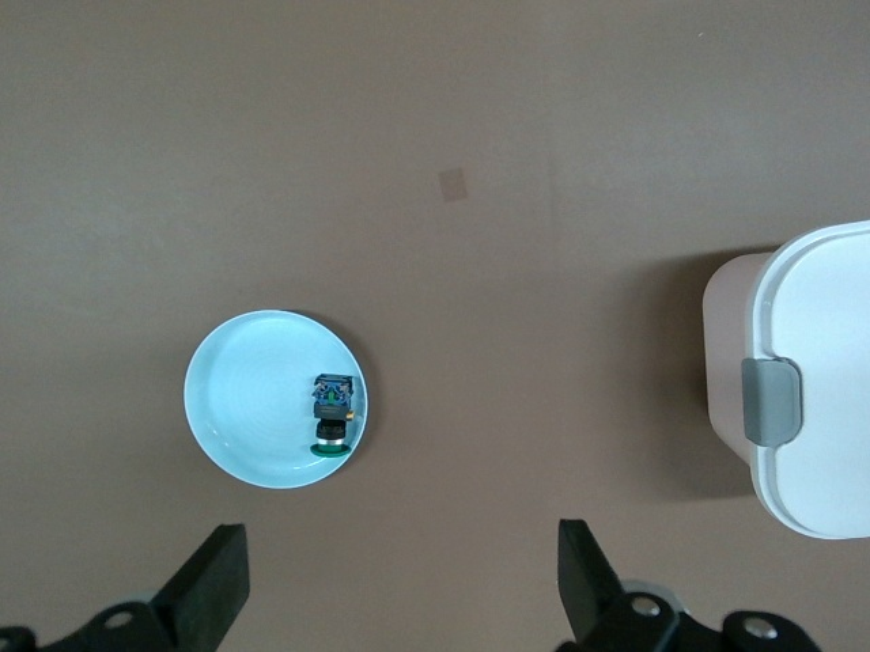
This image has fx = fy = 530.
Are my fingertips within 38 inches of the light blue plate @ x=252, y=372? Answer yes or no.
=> yes
